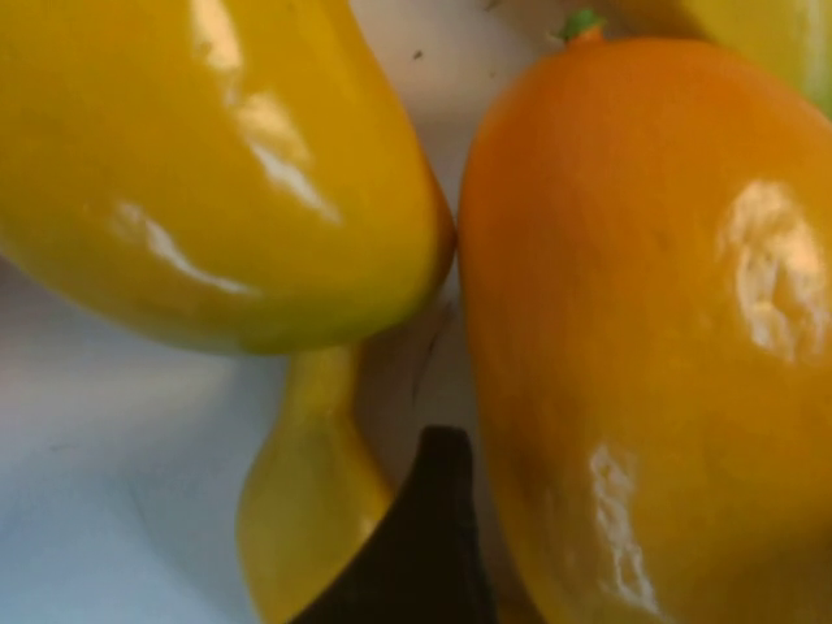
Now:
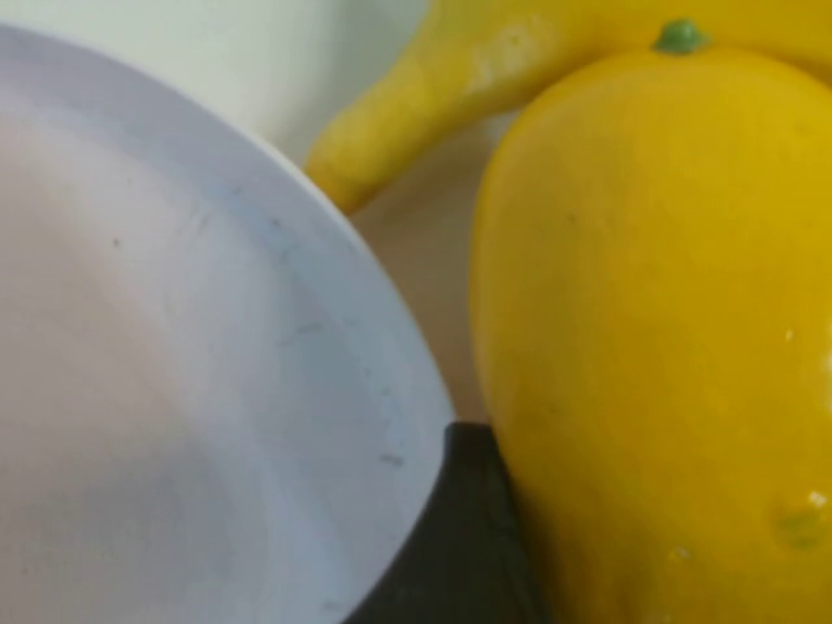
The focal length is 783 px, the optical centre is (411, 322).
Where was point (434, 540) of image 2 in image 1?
on the gripper
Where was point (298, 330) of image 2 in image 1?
out of view
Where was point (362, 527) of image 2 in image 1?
out of view
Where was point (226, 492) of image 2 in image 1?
out of view
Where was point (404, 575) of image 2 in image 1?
on the gripper
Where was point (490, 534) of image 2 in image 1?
on the gripper
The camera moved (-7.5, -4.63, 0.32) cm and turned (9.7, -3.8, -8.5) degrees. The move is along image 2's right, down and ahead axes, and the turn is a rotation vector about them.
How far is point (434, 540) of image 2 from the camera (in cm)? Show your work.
Same point in image 1: it moves with the camera, so can't triangulate
Depth ~ 7.8 cm
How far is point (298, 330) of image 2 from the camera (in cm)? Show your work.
Same point in image 1: out of view, so can't triangulate
Depth ~ 13.8 cm
